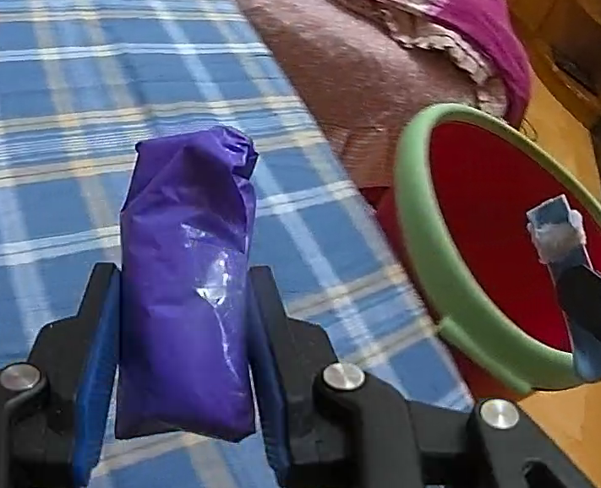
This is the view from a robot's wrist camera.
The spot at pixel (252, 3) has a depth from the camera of 714mm.
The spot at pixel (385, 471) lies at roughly 66mm from the camera.
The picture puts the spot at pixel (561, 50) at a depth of 2389mm.
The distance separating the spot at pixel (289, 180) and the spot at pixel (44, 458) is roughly 274mm.
